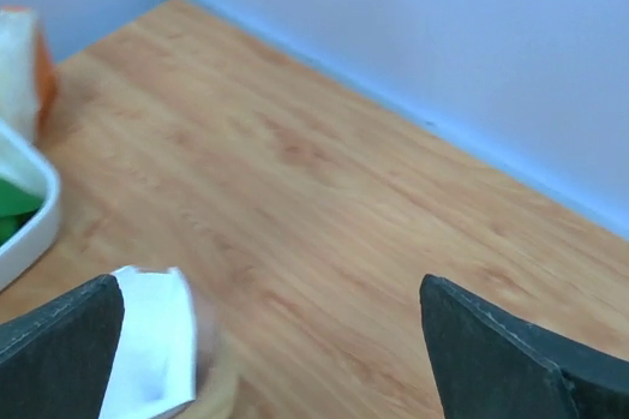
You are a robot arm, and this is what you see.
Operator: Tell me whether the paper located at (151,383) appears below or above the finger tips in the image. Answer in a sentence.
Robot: The paper located at (151,383) appears below the finger tips in the image.
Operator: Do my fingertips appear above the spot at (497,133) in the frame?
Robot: No.
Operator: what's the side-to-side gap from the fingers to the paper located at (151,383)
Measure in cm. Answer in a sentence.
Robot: Centering the tool tip on the paper located at (151,383) calls for a sideways translation of 7.0 centimeters to the left.
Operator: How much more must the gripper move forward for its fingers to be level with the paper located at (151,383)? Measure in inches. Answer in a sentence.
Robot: For the fingertips to be even with the paper located at (151,383), the arm must advance 1.7 inches.
